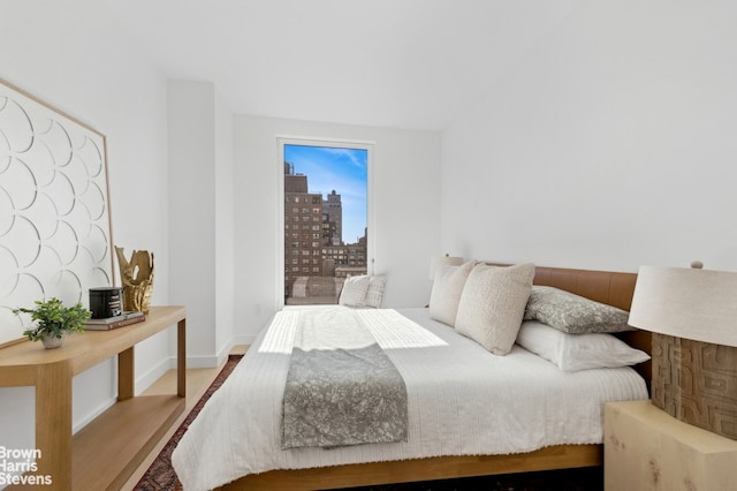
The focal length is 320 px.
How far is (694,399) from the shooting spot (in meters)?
1.19

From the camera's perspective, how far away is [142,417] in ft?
6.76

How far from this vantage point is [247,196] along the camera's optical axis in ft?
13.0

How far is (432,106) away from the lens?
3637 mm

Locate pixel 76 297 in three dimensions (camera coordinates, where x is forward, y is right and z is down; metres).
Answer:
(1.87, -1.68, 0.30)

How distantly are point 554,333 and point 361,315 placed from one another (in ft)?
5.04

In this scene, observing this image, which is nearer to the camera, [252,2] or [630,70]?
[630,70]

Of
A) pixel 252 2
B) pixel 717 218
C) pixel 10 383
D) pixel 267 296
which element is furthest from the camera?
pixel 267 296

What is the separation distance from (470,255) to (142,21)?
3.41 metres

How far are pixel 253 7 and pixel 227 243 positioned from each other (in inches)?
91.5

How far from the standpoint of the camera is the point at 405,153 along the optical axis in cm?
437

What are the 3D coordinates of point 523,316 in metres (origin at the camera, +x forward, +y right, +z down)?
(1.80, 0.86, 0.39)

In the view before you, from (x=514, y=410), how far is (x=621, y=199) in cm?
131

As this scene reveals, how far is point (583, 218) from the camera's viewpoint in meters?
2.06

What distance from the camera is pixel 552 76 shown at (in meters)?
2.33

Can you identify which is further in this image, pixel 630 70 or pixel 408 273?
pixel 408 273

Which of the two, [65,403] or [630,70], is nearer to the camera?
[65,403]

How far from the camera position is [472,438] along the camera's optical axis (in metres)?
1.34

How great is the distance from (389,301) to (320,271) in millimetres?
999

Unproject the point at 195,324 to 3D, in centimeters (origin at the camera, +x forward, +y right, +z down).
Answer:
(316, -169, 77)

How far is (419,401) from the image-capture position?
133 centimetres

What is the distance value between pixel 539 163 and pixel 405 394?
2026 millimetres

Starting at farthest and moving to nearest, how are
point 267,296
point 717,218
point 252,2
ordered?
point 267,296, point 252,2, point 717,218
